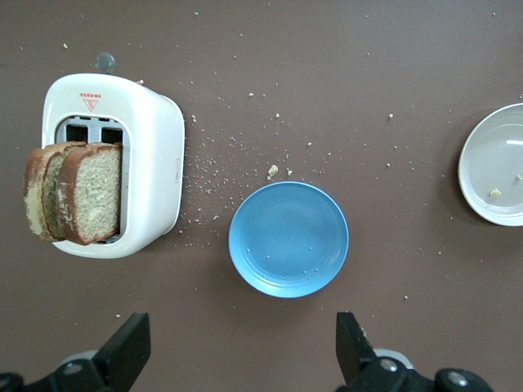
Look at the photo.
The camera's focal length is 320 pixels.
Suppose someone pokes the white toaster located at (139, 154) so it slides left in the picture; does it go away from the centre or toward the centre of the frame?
away from the centre
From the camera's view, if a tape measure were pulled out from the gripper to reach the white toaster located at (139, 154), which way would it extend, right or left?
left
